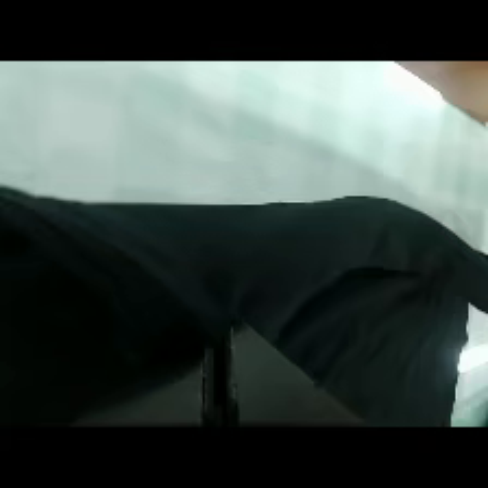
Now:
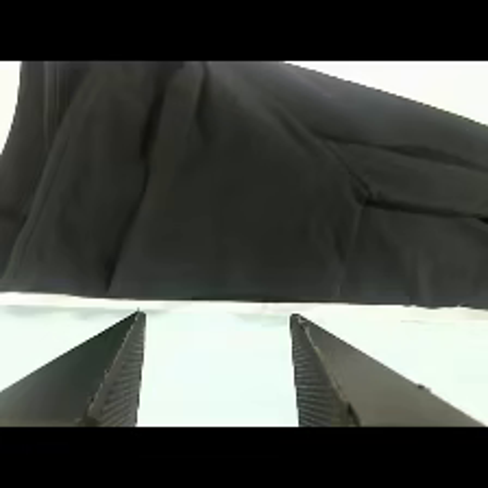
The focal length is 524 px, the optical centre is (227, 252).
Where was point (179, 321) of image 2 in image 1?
out of view
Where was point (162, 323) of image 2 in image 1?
out of view
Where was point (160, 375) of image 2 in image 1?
out of view
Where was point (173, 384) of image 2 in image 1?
out of view
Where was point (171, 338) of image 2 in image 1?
out of view
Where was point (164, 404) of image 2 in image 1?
out of view
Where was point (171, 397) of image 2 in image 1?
out of view
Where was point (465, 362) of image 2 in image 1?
out of view
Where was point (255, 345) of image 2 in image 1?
out of view
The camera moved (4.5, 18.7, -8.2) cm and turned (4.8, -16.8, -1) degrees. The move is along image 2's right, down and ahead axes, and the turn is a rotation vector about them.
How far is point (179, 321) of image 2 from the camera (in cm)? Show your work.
In image 1: out of view, so can't triangulate
Depth by eye ~ 35.5 cm
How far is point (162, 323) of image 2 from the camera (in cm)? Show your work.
In image 1: out of view, so can't triangulate
Depth by eye ~ 34.8 cm
